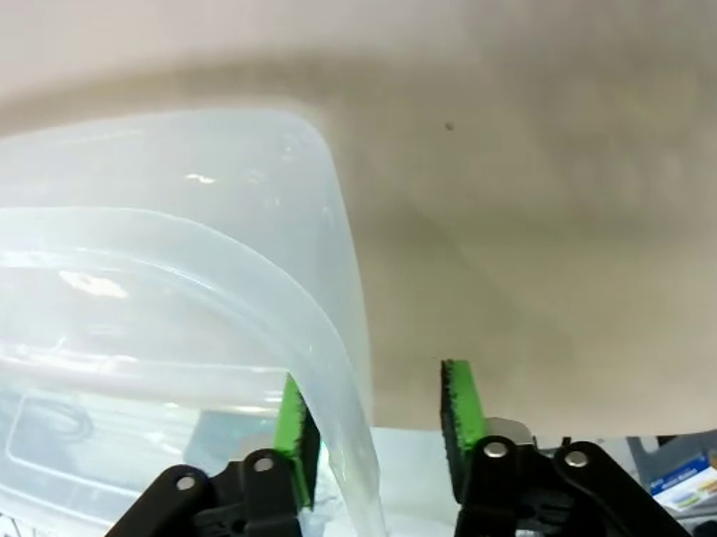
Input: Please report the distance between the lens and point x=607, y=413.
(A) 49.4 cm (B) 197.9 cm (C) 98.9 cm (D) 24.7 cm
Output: D
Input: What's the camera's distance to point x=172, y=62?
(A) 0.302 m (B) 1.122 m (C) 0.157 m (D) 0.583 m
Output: C
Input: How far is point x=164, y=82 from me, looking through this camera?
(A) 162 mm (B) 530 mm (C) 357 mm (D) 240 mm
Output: A
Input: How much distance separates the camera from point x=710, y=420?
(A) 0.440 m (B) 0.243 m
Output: B
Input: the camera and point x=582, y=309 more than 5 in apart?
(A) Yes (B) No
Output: A
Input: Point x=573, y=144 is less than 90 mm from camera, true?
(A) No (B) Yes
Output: A
